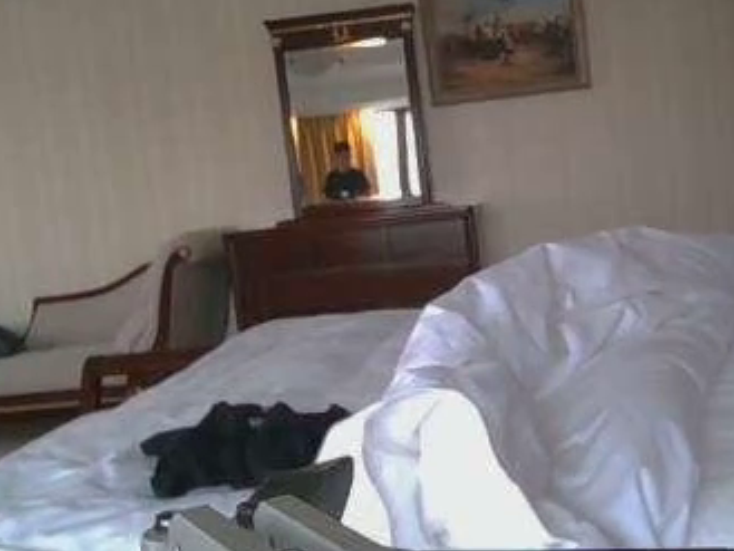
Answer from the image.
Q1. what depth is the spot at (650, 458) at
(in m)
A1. about 0.89 m

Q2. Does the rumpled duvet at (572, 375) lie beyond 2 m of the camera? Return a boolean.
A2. false

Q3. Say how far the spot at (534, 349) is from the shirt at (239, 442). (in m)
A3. about 0.38 m

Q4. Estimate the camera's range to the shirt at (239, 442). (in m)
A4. about 1.13 m

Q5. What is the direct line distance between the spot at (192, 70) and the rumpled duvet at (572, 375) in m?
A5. about 3.74 m

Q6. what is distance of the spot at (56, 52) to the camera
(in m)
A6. about 4.62 m

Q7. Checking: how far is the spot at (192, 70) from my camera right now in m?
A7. about 4.50 m

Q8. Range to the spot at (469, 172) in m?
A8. about 4.30 m

